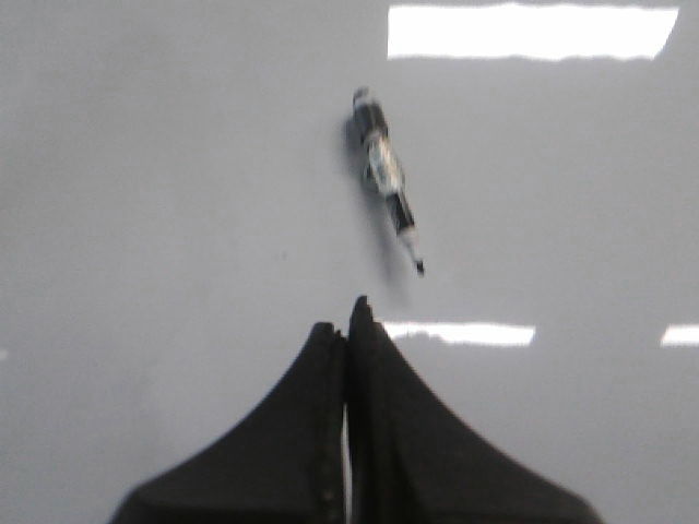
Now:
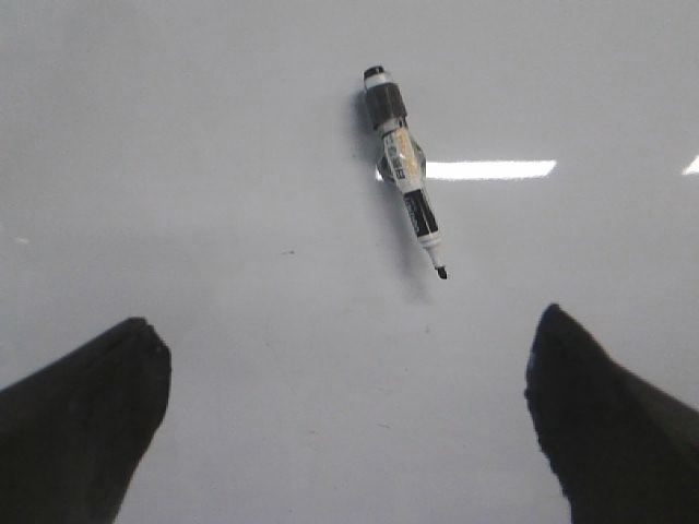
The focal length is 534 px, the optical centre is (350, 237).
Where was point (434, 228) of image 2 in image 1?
[411, 221]
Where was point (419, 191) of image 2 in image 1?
[399, 191]
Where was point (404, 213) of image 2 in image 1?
[387, 220]
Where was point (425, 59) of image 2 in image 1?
[405, 100]
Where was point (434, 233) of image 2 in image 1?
[412, 228]
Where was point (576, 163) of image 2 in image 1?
[536, 186]
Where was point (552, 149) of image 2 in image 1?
[515, 173]
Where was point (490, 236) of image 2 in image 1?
[465, 245]
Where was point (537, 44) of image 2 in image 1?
[497, 93]
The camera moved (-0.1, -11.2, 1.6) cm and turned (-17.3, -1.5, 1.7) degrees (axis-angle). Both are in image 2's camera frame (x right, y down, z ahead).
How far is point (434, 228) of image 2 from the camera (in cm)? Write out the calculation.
Same point in image 1: (411, 221)
Lens distortion: small
Corrected for the turn = (411, 221) rotated by (17.3, 1.5, -1.7) degrees = (426, 50)
Disparity in y = 50 − 228 = -178 px
Pixels from centre = 50 − 237 = -187 px
Depth = (focal length × move down − pixels from centre × move ahead) ÷ disparity = (534 × (-11.2) − (-187) × 1.6) ÷ (-178) = (-5980.8 − (-299.2)) ÷ (-178) = -5681.6 ÷ (-178) = 31.9 cm
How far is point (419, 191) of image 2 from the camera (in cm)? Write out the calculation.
Same point in image 1: (399, 191)
Lens distortion: small
Corrected for the turn = (399, 191) rotated by (17.3, 1.5, -1.7) degrees = (414, 17)
Disparity in y = 17 − 191 = -174 px
Pixels from centre = 17 − 237 = -220 px
Depth = (focal length × move down − pixels from centre × move ahead) ÷ disparity = (534 × (-11.2) − (-220) × 1.6) ÷ (-174) = (-5980.8 − (-352)) ÷ (-174) = -5628.8 ÷ (-174) = 32.3 cm
